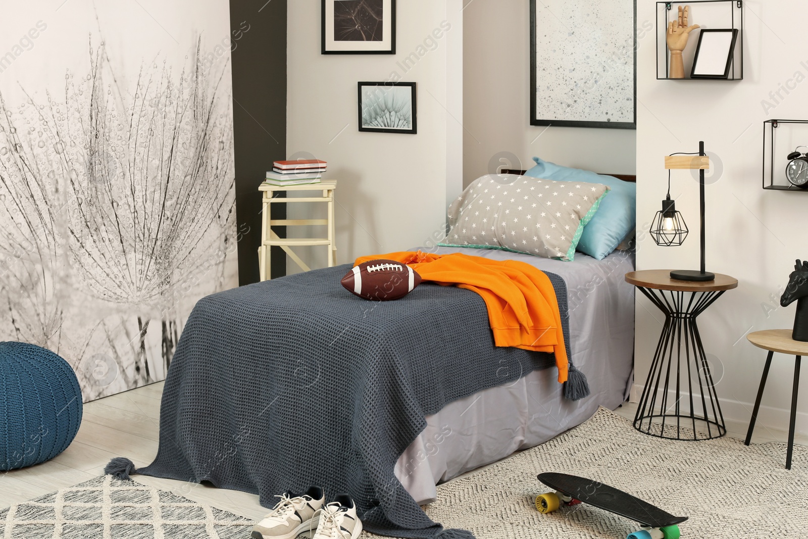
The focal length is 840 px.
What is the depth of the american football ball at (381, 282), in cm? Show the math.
Edges: (340, 280), (421, 280)
True size ≈ 28.0 cm
Size in the image = 421 - 340 = 81 px
Distance = focal length · true size / size in the image = 840 · 28.0 / 81 = 290.4 cm
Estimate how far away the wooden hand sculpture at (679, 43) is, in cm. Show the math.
Edges: (688, 8), (668, 77)
True size ≈ 29.0 cm
Size in the image = √((688 - 668)² + (77 - 8)²) = 72 px
Distance = focal length · true size / size in the image = 840 · 29.0 / 72 = 338.3 cm
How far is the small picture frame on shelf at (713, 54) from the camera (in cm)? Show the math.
Edges: (719, 29), (708, 78)
True size ≈ 20.0 cm
Size in the image = √((719 - 708)² + (78 - 29)²) = 50 px
Distance = focal length · true size / size in the image = 840 · 20.0 / 50 = 336.0 cm
